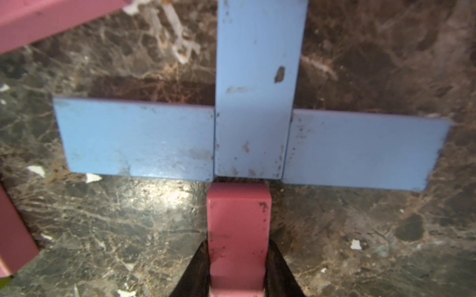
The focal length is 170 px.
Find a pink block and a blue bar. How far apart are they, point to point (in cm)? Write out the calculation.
Pink block: at (238, 203), depth: about 7.1 cm
Blue bar: at (260, 26), depth: about 5.4 cm
Offset in the image plane: about 5.9 cm
Depth offset = 7.1 - 5.4 = 1.7 cm
Total distance = sqrt(offset in the image plane^2 + depth offset^2) = sqrt(5.9^2 + 1.7^2) = 6.1 cm
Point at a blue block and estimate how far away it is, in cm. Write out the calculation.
Location: (357, 150)
Edges: (364, 187), (369, 114)
Size in pixels = sqrt((369 - 364)^2 + (187 - 114)^2) = 73 px
True size: about 2.8 cm
Distance = focal length * true size / size in pixels = 170 * 2.8 / 73 = 6.5 cm
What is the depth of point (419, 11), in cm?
6.4
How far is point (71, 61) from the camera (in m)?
0.07
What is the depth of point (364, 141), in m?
0.07
